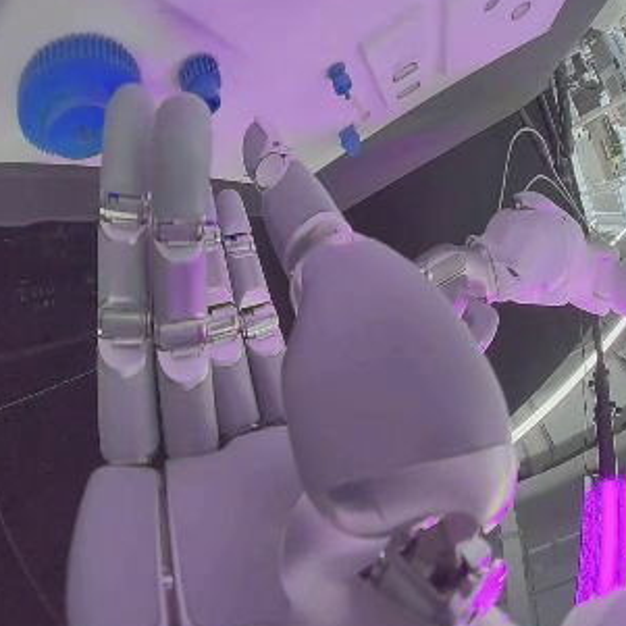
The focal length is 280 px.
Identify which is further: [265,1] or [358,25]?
[358,25]

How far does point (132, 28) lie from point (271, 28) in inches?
2.75

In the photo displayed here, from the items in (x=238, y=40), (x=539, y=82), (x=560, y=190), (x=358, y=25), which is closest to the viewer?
(x=238, y=40)

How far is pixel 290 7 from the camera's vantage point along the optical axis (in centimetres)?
10.2

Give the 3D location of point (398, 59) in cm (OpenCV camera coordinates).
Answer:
(6.7, -15.4, 17.2)

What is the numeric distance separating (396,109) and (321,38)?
6.24 inches

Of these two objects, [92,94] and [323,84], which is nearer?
[92,94]

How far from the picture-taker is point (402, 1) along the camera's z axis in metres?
0.122

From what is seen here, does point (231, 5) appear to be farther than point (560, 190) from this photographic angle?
No

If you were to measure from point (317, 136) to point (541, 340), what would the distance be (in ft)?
4.676

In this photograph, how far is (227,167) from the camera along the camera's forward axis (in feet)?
0.783

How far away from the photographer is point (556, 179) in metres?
0.562

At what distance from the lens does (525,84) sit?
1.155 ft

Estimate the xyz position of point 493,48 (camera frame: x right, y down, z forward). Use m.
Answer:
(0.193, -0.212, 0.200)

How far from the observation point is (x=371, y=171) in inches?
19.71

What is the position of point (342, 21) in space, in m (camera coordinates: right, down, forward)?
(0.018, -0.134, 0.125)

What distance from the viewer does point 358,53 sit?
0.525 ft

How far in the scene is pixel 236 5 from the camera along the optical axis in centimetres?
8.8

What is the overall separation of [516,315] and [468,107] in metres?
1.016

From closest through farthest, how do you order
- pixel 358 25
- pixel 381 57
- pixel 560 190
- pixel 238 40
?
pixel 238 40 < pixel 358 25 < pixel 381 57 < pixel 560 190

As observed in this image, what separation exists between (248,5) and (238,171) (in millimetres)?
171

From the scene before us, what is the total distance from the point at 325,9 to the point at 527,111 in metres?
0.796

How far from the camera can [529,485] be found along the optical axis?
231.5cm
